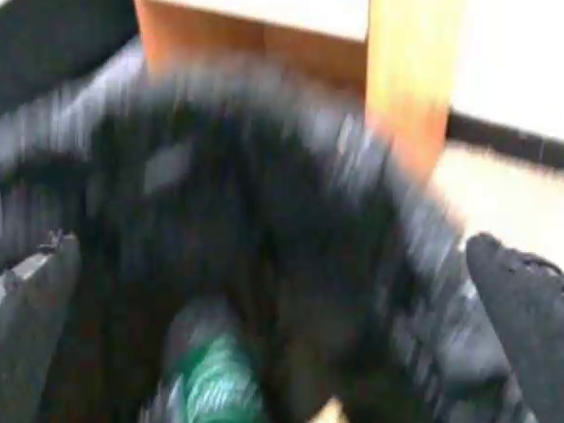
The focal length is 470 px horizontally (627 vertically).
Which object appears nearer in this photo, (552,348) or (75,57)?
(552,348)

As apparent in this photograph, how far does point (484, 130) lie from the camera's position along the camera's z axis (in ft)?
2.786

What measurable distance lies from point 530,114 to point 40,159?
0.792 meters

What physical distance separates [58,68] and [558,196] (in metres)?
0.789

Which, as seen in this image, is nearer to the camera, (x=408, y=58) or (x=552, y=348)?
(x=552, y=348)

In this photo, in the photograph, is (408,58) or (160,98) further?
(408,58)

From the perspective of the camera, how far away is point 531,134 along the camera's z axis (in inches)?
32.01

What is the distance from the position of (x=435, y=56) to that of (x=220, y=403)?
0.579 meters

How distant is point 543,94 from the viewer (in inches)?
30.89

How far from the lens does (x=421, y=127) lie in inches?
29.55

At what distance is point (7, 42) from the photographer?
1.982 feet

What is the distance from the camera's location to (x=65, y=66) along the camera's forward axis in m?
0.687

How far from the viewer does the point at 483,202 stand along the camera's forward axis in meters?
0.795

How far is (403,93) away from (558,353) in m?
0.574

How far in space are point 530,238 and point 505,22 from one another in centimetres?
25.3

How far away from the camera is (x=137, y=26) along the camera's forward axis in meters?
0.792

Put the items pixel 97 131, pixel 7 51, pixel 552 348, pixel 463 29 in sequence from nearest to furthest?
1. pixel 552 348
2. pixel 97 131
3. pixel 7 51
4. pixel 463 29

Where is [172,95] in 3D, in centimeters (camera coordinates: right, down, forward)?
(-5.6, -4.4, 23.7)

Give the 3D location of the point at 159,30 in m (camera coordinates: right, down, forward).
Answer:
(-0.197, -0.216, 0.744)

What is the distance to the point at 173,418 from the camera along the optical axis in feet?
0.905

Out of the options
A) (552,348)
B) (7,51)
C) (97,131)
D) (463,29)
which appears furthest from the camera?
(463,29)

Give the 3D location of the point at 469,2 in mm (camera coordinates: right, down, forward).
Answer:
(294, -247, 791)

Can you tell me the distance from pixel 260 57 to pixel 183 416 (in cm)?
77.4
